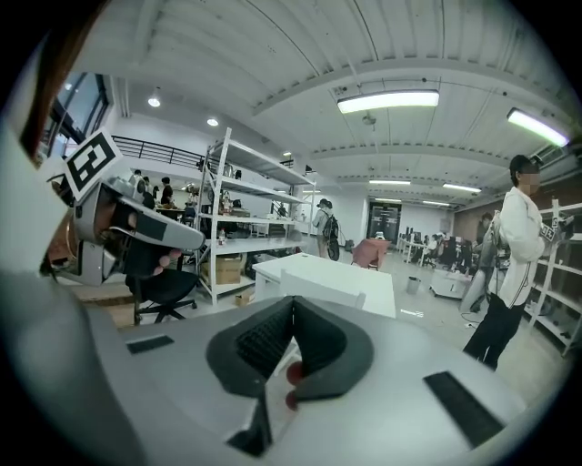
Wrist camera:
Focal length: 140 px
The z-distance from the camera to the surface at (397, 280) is 8.4 feet.
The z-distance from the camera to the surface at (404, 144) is 7.1 feet.
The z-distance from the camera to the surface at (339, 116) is 6.4 feet.
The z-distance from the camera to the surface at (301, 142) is 10.2 feet.
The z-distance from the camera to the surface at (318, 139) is 9.4 feet.
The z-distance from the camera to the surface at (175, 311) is 3.0 feet.
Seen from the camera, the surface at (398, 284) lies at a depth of 7.8 feet.
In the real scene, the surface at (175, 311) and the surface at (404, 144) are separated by 14.8 feet, point to point.
